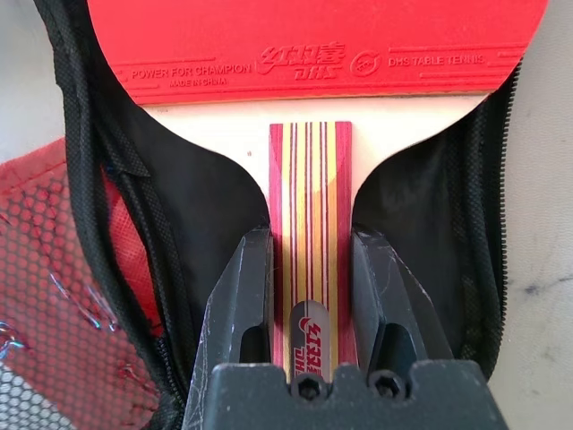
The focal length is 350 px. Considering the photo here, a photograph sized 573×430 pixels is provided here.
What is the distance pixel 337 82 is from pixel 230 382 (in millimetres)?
83

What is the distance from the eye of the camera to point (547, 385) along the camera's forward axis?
116mm

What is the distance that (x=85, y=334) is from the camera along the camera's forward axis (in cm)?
13.6

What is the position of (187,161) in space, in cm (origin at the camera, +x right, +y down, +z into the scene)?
(-3.5, -2.0, 13.3)

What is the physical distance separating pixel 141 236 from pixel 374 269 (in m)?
0.087

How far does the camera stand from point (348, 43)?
0.099m

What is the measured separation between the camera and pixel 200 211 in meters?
0.133

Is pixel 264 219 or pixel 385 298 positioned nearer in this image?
pixel 385 298

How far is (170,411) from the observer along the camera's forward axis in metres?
0.132

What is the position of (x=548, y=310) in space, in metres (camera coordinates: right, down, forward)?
(0.088, 0.031, 0.116)

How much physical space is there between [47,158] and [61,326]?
6.6 centimetres

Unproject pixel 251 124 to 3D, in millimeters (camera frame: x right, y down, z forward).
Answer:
(-9, -28, 108)

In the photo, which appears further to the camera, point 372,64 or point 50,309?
point 50,309

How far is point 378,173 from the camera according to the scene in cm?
12.2

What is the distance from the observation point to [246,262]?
0.091 metres

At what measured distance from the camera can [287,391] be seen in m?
0.057

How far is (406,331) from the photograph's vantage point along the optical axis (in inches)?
2.87

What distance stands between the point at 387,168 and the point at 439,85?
32mm

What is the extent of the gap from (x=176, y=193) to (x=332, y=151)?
6.3cm
